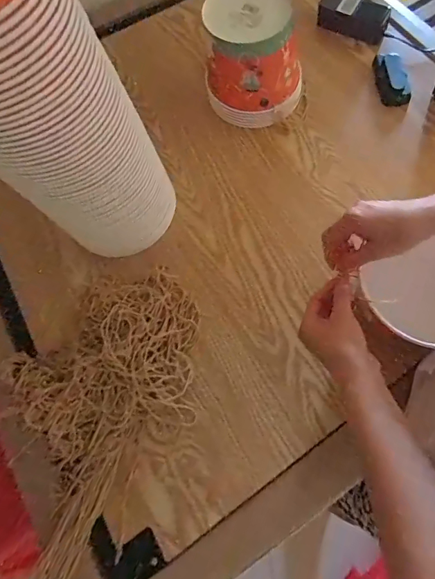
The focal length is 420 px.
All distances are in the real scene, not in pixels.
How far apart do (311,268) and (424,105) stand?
14.14 inches

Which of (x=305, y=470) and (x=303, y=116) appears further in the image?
(x=303, y=116)

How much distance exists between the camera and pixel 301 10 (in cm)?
74.9

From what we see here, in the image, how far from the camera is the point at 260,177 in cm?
65.2

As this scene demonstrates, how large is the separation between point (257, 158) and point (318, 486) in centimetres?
46.1

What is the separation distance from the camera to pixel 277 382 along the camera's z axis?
585 mm

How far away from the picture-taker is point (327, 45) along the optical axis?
0.716 m

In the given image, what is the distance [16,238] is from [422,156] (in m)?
0.654

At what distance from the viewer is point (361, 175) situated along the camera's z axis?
64.6 cm

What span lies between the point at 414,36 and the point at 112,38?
57.6 cm

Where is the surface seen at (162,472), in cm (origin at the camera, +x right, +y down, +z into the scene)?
(-6.0, 21.1, 57.7)

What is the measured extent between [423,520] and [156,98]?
0.681 metres

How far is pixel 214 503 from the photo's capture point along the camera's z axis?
56.4cm

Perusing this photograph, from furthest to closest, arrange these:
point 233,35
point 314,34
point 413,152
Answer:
point 314,34, point 413,152, point 233,35

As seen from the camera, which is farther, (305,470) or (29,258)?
(29,258)

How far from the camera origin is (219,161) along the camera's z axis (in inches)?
26.43

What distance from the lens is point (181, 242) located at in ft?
2.107

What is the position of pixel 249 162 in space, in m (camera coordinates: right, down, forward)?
(0.052, -0.210, 0.662)

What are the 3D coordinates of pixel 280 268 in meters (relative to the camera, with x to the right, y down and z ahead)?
(0.094, -0.035, 0.620)

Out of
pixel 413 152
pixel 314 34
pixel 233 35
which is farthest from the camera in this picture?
pixel 314 34

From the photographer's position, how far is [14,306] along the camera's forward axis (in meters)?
0.669

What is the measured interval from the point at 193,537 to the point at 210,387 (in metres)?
0.158

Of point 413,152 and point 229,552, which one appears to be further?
point 413,152
